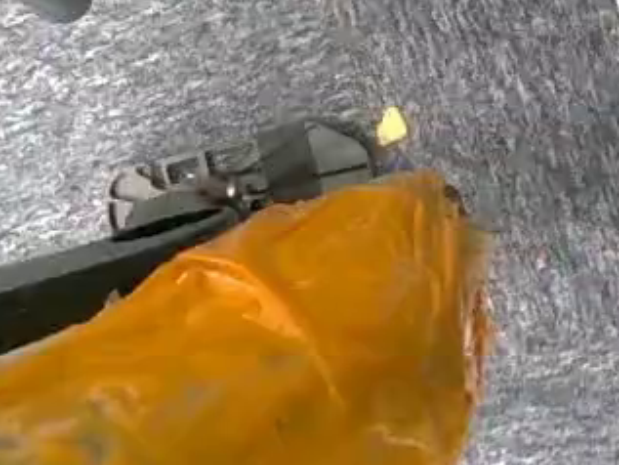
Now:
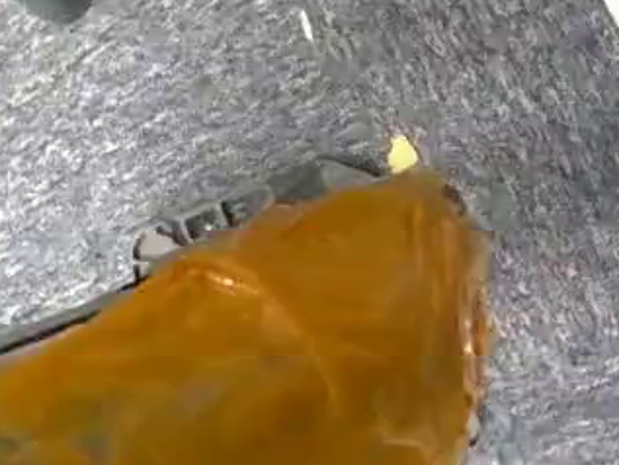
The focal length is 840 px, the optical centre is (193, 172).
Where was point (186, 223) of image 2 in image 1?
[167, 168]
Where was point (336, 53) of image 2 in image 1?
[341, 16]
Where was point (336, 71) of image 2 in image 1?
[338, 34]
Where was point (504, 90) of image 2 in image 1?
[503, 76]
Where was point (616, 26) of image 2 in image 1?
out of view
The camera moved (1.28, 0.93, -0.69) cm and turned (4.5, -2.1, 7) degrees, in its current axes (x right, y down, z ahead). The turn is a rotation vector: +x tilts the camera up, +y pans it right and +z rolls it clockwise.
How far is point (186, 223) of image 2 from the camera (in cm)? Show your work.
Match in image 1: (167, 168)
Lens distortion: small
Without the rotation = (167, 168) rotated by (-4.5, 2.1, -7) degrees = (201, 235)
Parallax in x = 201 - 186 = 15 px
Pixels from centre = 201 - 193 = 8 px
Depth = (focal length * move right - pixels from centre * move ahead) / parallax = (840 * 1.28 - 8 * (-0.69)) / 15 = (1075.2 - (-5.52)) / 15 = 1080.72 / 15 = 72.0 cm
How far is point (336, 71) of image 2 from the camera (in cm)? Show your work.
Match in image 1: (338, 34)
Lens distortion: small
Without the rotation = (338, 34) rotated by (-4.5, 2.1, -7) degrees = (354, 82)
Parallax in x = 354 - 336 = 18 px
Pixels from centre = 354 - 193 = 161 px
Depth = (focal length * move right - pixels from centre * move ahead) / parallax = (840 * 1.28 - 161 * (-0.69)) / 18 = (1075.2 - (-111.09)) / 18 = 1186.29 / 18 = 65.9 cm
